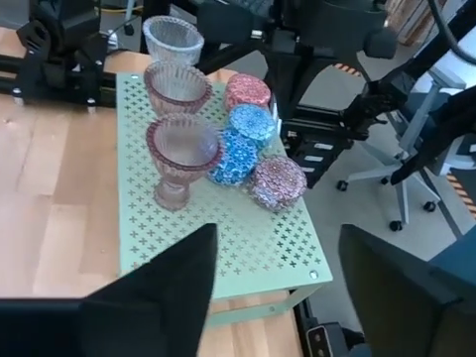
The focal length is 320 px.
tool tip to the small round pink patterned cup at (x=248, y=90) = 0.365 m
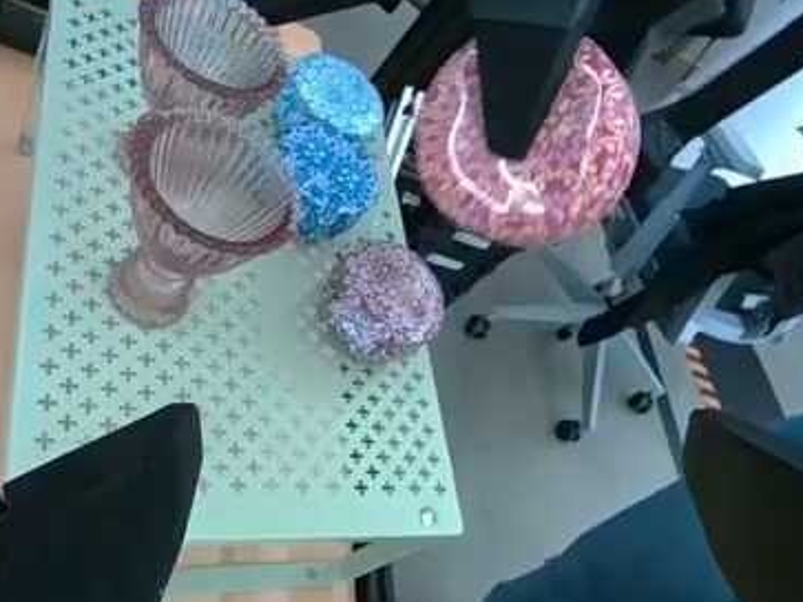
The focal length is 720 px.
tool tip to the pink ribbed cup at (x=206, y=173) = 0.198 m
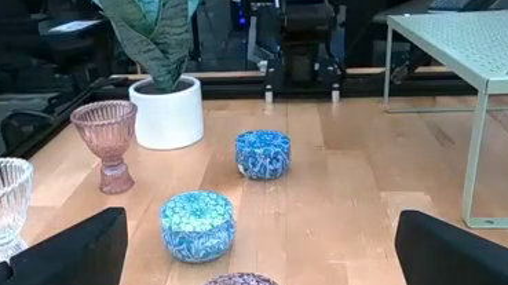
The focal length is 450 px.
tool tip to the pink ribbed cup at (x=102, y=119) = 0.405 m
